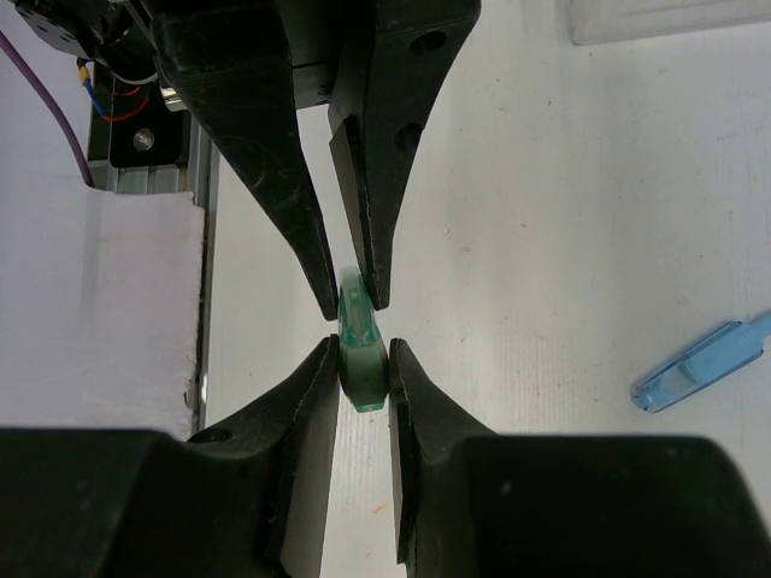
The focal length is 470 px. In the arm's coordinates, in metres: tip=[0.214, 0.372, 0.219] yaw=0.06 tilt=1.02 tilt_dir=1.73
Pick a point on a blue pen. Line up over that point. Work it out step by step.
Blue pen: pixel (735, 346)
Where the gripper would land: (365, 348)
Offset right in the picture ≈ 0.205 m
Offset up in the picture ≈ 0.006 m
Picture right, in the arm's axes = (cos(yaw), sin(yaw)) = (cos(0.06), sin(0.06)) = (0.998, 0.060)
Picture up, in the arm's axes = (-sin(yaw), cos(yaw)) = (-0.060, 0.998)
Move = offset right × picture right + offset up × picture up = 0.205 × (0.998, 0.060) + 0.006 × (-0.060, 0.998) = (0.204, 0.018) m
New position = tip + move = (0.214, 0.372) + (0.204, 0.018) = (0.418, 0.390) m
Length of the move = √(0.204² + 0.018²) = 0.205 m
Lined up before moving (within 0.02 m)? 0.205 ≥ 0.02, so no
